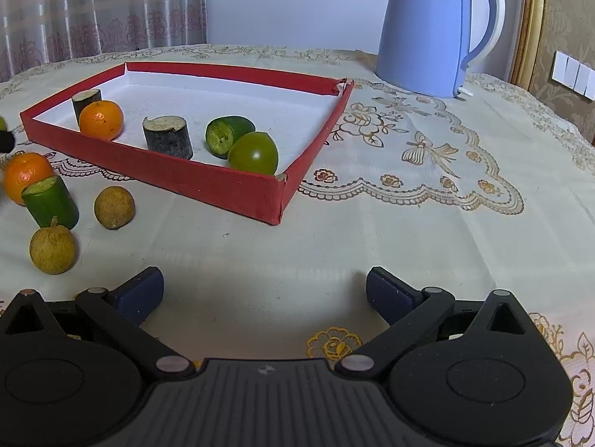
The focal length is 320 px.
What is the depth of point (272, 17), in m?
1.075
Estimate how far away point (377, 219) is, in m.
0.196
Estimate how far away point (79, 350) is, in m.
0.054
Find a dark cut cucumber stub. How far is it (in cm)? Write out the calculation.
Location: (225, 130)
Opposite edges: (209, 149), (242, 117)
Size in the image = sqrt((242 - 209)^2 + (149 - 117)^2) = 46 px
True size: about 3.7 cm
Distance from the camera = focal length * true size / size in the image = 320 * 3.7 / 46 = 25.7 cm
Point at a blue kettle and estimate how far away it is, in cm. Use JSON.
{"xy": [426, 54], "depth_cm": 38.8}
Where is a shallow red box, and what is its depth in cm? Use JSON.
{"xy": [260, 197], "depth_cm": 18.1}
